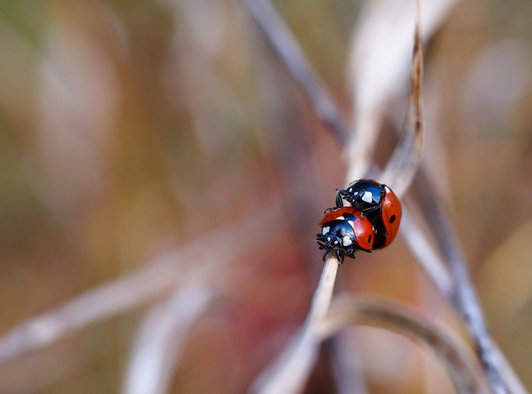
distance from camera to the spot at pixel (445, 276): 0.054 meters
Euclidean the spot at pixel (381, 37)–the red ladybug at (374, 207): 0.020 meters
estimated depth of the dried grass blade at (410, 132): 0.046 meters
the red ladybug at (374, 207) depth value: 0.053 meters
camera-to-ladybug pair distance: 0.055 meters
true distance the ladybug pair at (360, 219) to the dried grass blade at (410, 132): 0.012 meters
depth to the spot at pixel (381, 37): 0.063 meters
